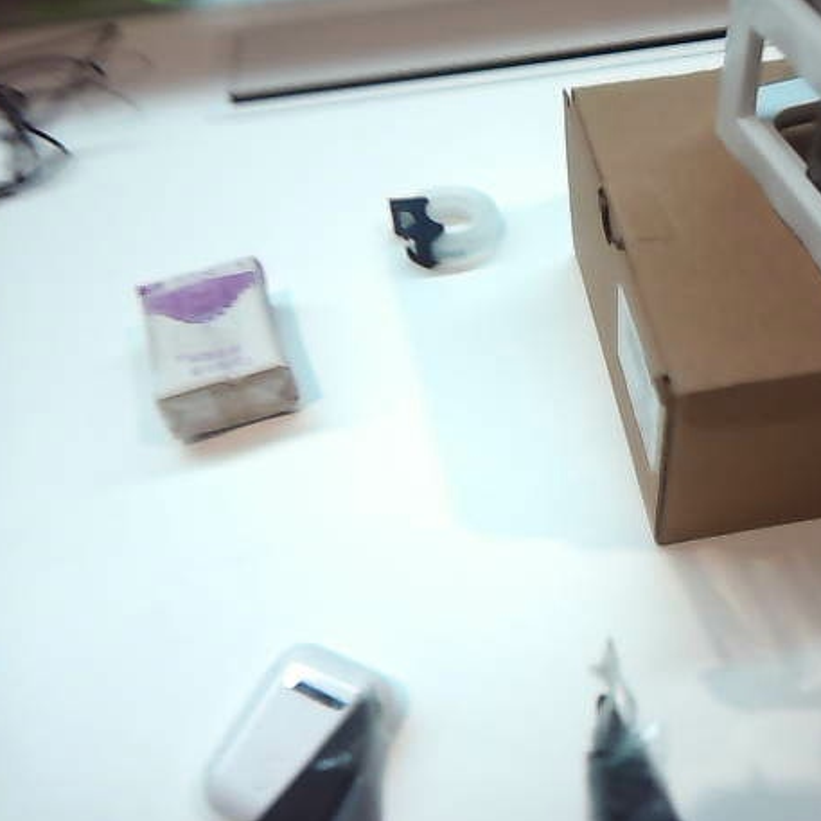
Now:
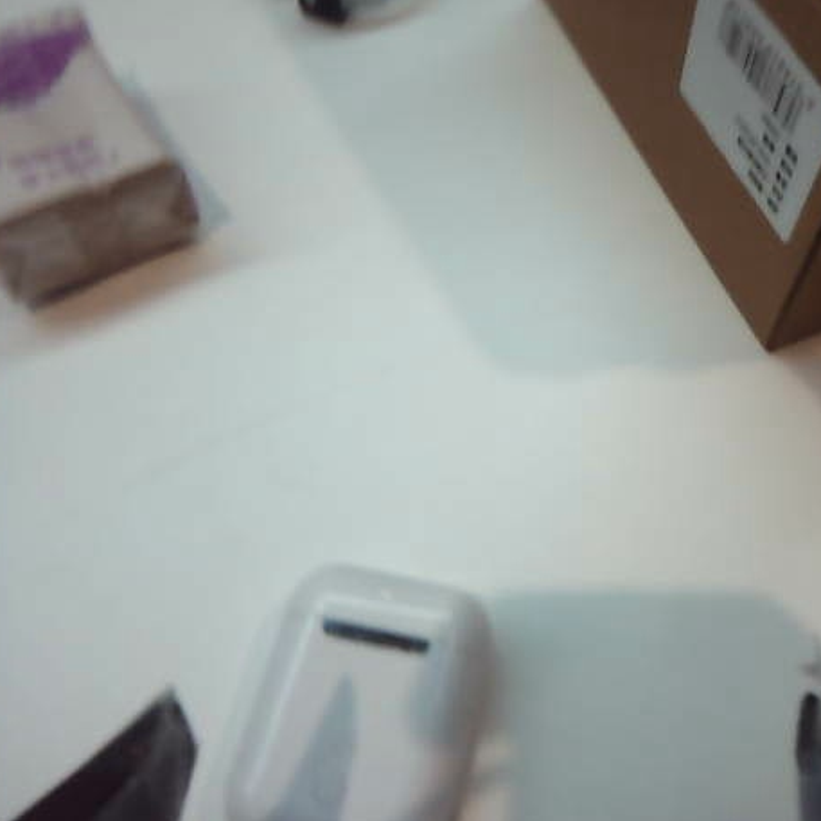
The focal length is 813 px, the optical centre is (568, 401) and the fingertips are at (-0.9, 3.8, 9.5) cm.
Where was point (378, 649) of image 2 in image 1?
[313, 701]
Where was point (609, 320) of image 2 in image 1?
[552, 505]
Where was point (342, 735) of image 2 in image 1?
[277, 749]
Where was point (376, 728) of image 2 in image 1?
[297, 749]
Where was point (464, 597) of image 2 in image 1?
[379, 678]
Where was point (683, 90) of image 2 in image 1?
[619, 356]
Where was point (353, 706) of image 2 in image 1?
[287, 733]
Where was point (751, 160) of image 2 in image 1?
[641, 415]
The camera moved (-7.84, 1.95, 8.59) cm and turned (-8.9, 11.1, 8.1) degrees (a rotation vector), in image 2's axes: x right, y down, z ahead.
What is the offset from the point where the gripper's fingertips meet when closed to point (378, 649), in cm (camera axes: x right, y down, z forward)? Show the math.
Same point in image 1: (313, 701)
Lens distortion: small
Corrected for the turn = (313, 701) rotated by (8.9, -11.1, -8.1) degrees = (184, 626)
Disparity in x = 184 − 378 = -194 px
Pixels from centre = 184 − 568 = -384 px
Depth = (focal length × move right − pixels from centre × move ahead) / disparity = (813 × (-7.84) − (-384) × 8.59) / (-194) = (-6373.92 − (-3298.56)) / (-194) = -3075.36 / (-194) = 15.9 cm
Right of the camera = (x − centre x) × depth / focal length = (378 − 568) × 15.9 / 813 = -3.7 cm
Down from the camera = (y − centre y) × depth / focal length = (649 − 401) × 15.9 / 813 = 4.9 cm
From the fingertips = (right, down, depth) − fingertips = (-3.7, 4.9, 15.9) − (-0.9, 3.8, 9.5) = (-2.8, 1.1, 6.4) cm
Between the fingers? no
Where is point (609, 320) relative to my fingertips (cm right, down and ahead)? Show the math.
Same point in image 1: (552, 505)
Lens distortion: small
Corrected for the turn = (552, 505) rotated by (8.9, -11.1, -8.1) degrees = (399, 392)
Disparity in x = 399 − 609 = -210 px
Pixels from centre = 399 − 568 = -169 px
Depth = (focal length × move right − pixels from centre × move ahead) / disparity = (813 × (-7.84) − (-169) × 8.59) / (-210) = (-6373.92 − (-1451.71)) / (-210) = -4922.21 / (-210) = 23.4 cm
Right of the camera = (x − centre x) × depth / focal length = (609 − 568) × 23.4 / 813 = 1.2 cm
Down from the camera = (y − centre y) × depth / focal length = (320 − 401) × 23.4 / 813 = -2.3 cm
From the fingertips = (right, down, depth) − fingertips = (1.2, -2.3, 23.4) − (-0.9, 3.8, 9.5) = (2.1, -6.1, 13.9) cm
Between the fingers? no
